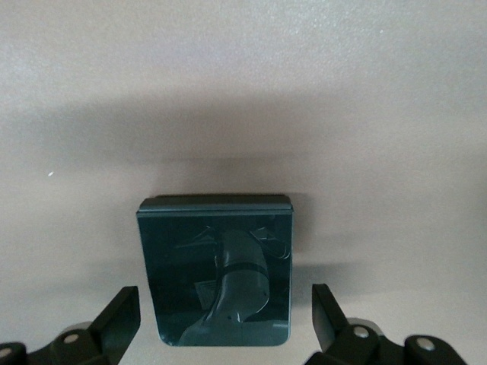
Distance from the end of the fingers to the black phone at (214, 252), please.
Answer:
roughly 4.0 cm
